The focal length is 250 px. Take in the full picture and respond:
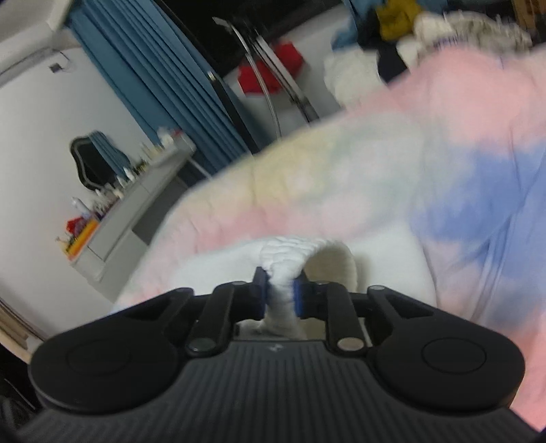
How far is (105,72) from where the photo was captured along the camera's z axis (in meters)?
1.64

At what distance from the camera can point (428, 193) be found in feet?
0.82

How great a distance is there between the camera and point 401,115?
352 mm

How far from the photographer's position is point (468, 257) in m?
0.17

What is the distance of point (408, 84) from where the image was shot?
38.1 cm

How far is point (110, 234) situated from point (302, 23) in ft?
5.51

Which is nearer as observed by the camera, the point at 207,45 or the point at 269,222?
the point at 269,222

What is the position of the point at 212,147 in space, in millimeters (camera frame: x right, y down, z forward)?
(-540, -545, 1980)

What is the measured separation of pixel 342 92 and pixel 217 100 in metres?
1.06

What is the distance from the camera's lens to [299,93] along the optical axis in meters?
1.26

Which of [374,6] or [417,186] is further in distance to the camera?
[374,6]

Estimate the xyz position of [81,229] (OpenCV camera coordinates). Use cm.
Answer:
(-118.9, 9.3, 119.4)

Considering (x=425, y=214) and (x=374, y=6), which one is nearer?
(x=425, y=214)

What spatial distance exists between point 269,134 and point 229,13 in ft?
3.18

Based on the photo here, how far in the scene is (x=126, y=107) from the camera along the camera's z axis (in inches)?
73.49

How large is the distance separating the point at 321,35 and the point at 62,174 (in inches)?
76.09

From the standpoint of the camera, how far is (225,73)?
1.58 metres
